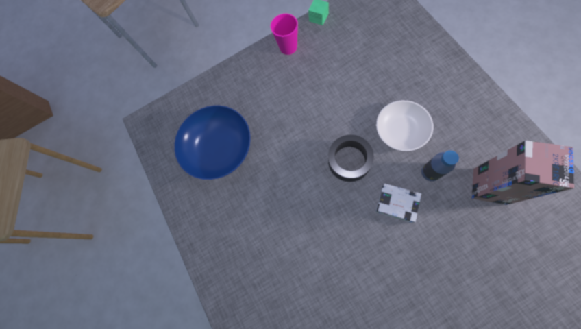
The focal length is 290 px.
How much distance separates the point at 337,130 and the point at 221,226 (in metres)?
0.381

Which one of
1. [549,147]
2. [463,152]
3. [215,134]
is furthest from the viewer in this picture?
[215,134]

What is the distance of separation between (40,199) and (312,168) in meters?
1.802

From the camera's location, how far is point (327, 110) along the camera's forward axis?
78.3 cm

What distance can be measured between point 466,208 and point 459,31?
143.7 cm

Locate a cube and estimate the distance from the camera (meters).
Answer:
(318, 11), 0.821 meters

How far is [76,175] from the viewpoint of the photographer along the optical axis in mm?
1727

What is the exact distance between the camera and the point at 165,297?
4.846 ft

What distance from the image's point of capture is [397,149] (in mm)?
704

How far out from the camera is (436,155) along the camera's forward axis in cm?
62.8

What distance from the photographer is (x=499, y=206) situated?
0.668 metres

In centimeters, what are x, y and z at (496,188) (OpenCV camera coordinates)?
(40.5, 4.8, 58.0)

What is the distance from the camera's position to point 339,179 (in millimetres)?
727

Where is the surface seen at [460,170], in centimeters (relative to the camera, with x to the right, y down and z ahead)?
(40.4, 1.4, 70.0)

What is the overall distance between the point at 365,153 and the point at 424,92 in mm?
239

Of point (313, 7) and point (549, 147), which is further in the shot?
point (313, 7)

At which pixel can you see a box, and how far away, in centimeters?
[524, 173], 50.0 centimeters

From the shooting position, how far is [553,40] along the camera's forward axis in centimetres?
160.1

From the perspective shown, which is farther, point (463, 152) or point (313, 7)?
point (313, 7)

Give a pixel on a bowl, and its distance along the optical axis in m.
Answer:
(212, 142), 0.793 m
